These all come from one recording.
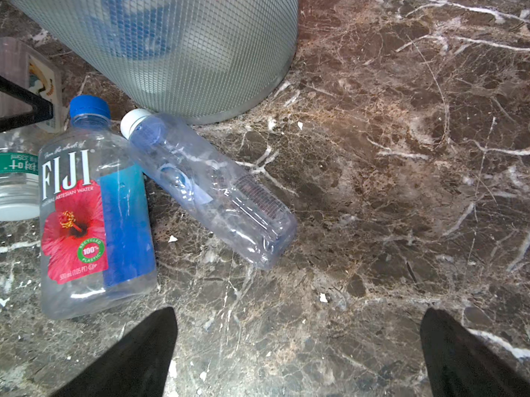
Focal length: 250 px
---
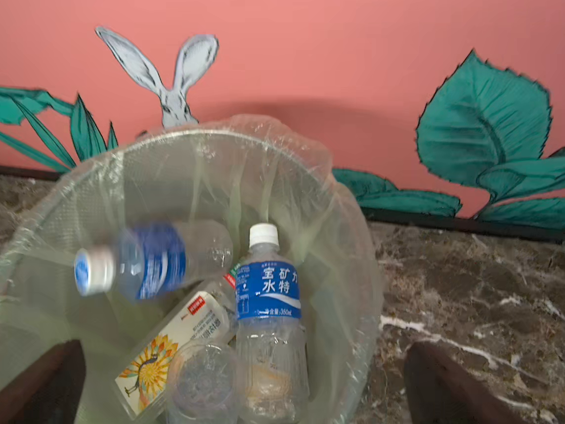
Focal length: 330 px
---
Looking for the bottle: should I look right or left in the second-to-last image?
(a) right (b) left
(b)
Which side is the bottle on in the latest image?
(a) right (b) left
(b)
